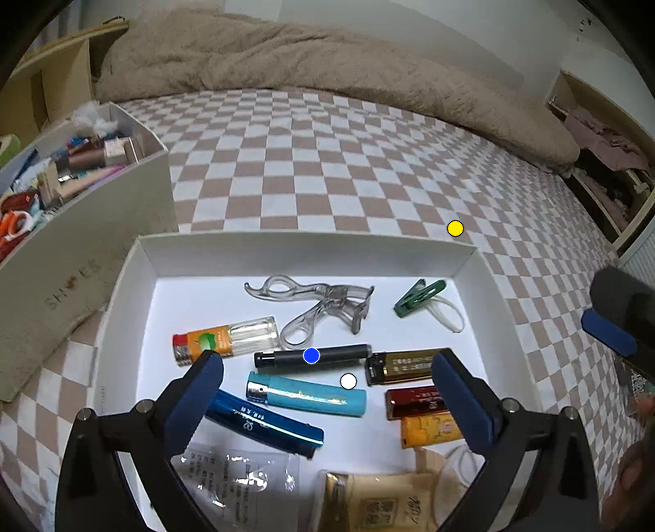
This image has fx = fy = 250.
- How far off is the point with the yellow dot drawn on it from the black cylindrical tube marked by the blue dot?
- Just about 26.8 cm.
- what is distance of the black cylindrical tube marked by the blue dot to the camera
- Depth: 16.8 cm.
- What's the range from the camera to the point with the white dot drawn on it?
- 17.5 cm or so.
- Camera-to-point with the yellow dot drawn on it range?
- About 31.1 cm from the camera.
